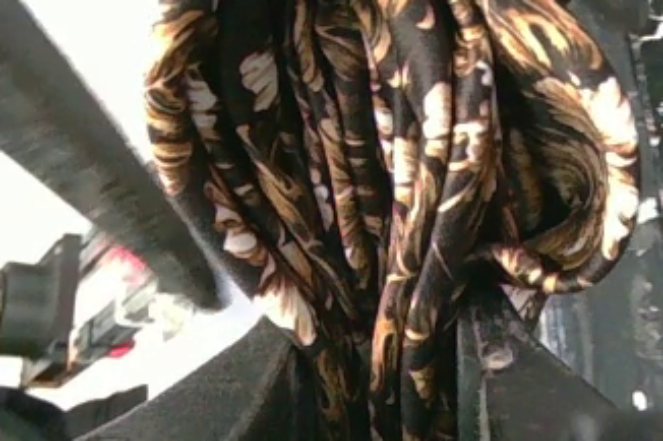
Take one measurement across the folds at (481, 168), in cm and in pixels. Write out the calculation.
Real span: about 5.1 cm
Endpoints: (223, 264), (629, 114)
Apparent span = sqrt((629 - 223)^2 + (264 - 114)^2) = 433 px
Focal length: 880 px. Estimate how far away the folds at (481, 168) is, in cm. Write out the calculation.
Distance = focal length * real span / apparent span = 880 * 5.1 / 433 = 10.4 cm
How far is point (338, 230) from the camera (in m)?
0.115
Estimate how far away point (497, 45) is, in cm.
10.2
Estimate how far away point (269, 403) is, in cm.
8.8
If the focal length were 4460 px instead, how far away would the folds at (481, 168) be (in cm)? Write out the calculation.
Distance = focal length * real span / apparent span = 4460 * 5.1 / 433 = 52.5 cm
